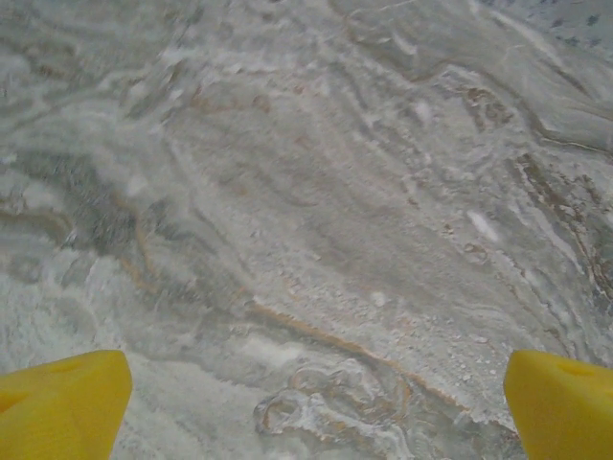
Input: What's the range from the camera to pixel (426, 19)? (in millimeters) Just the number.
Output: 361
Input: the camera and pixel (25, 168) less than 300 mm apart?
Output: yes
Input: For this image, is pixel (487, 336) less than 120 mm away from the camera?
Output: no
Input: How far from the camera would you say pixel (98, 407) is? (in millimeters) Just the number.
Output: 83
